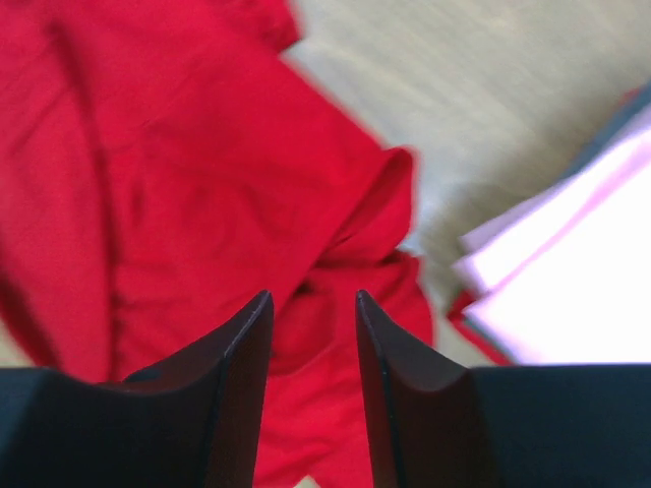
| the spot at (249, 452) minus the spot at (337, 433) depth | -20.2 centimeters |
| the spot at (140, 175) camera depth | 27.1 centimeters |
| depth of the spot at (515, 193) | 28.7 centimeters |
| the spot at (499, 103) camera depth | 27.7 centimeters |
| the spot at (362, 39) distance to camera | 26.9 centimeters |
